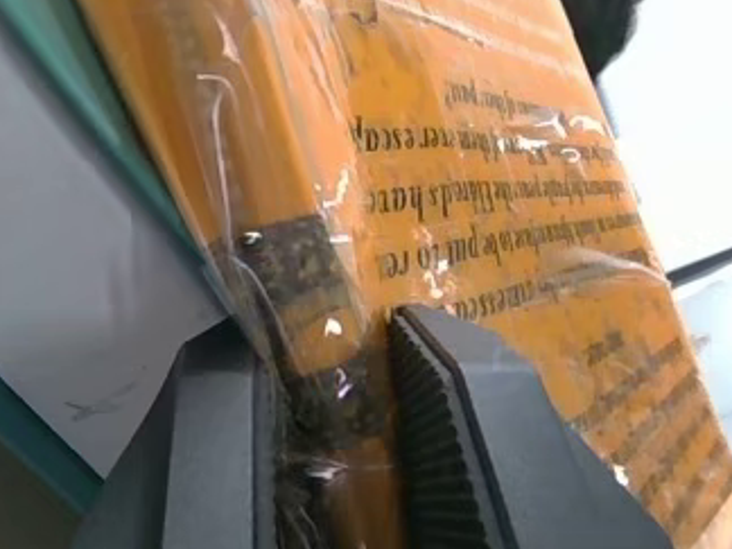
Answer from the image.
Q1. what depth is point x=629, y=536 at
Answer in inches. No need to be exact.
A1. 3 in

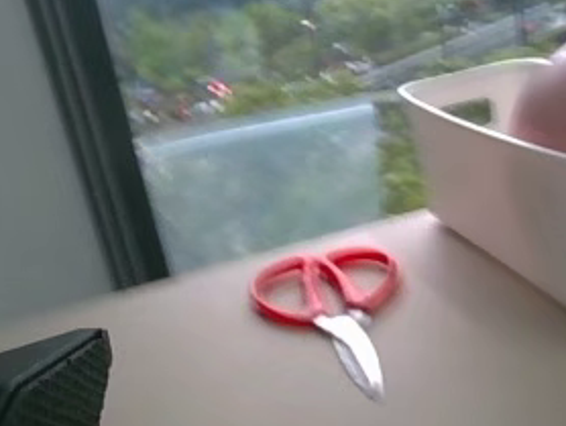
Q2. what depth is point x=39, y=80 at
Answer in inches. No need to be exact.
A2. 33 in

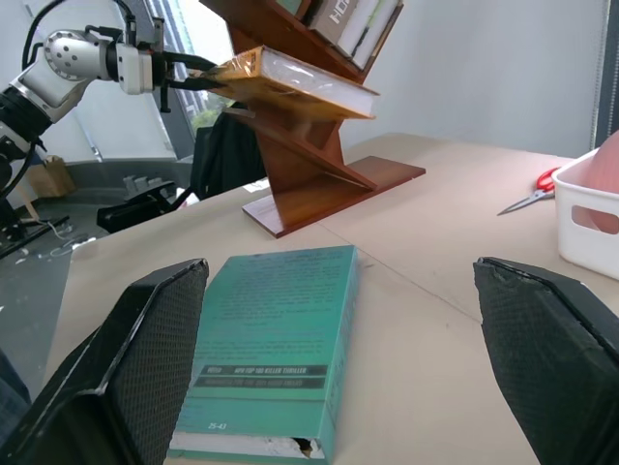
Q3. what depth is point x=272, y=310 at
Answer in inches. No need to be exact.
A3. 14 in

